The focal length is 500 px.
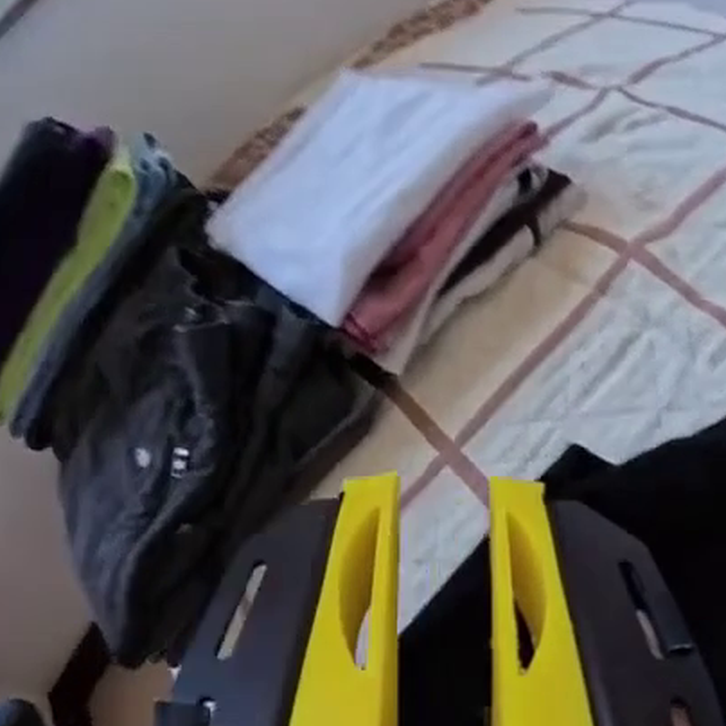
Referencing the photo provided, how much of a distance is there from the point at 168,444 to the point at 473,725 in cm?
30.2

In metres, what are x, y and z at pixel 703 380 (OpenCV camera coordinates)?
(0.203, -0.003, 0.265)

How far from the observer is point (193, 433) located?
1.217 ft

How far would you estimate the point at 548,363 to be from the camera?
0.331 m

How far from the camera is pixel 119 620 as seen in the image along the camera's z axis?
336 mm

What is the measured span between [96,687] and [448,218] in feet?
5.808

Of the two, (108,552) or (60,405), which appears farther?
(60,405)

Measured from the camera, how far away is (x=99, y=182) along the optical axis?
524 millimetres

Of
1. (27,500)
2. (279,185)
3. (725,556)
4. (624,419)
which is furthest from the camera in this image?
(27,500)

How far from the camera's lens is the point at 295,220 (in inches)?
16.71

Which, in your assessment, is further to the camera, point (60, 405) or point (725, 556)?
point (60, 405)

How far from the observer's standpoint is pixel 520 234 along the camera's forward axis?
38.8cm

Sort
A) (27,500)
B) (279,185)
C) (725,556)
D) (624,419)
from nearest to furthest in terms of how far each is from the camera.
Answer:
(725,556) < (624,419) < (279,185) < (27,500)

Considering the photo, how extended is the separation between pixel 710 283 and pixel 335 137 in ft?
1.085

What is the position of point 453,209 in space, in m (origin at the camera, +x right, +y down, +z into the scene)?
(0.059, -0.110, 0.357)

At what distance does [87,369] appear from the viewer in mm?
529

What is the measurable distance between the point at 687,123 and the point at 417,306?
315 mm

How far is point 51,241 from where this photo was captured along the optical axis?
20.66 inches

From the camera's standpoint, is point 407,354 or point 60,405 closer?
point 407,354

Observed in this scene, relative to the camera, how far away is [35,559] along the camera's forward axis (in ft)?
3.913

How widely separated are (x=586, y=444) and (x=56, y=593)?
1.553 meters

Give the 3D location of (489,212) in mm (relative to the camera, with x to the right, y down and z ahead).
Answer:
(87, -113, 367)

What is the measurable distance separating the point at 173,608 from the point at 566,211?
443 mm
